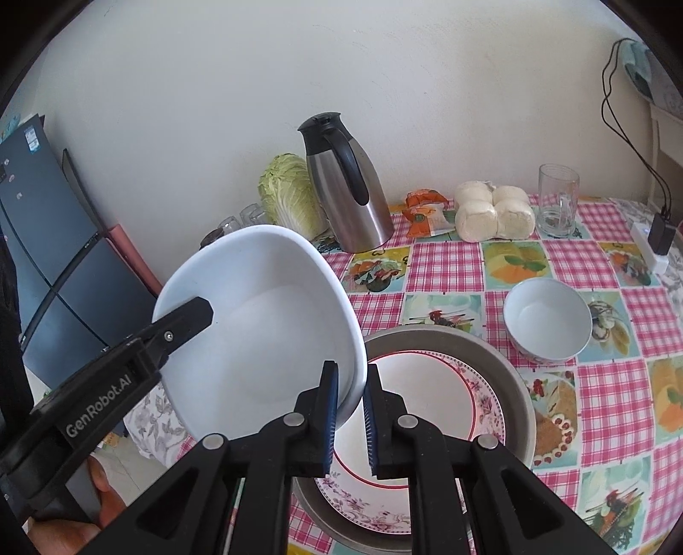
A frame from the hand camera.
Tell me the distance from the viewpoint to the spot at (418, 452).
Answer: About 6.2 cm.
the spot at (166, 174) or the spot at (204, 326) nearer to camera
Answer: The spot at (204, 326).
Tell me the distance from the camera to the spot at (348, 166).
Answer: About 36.1 cm.
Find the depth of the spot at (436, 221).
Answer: About 44.9 cm.
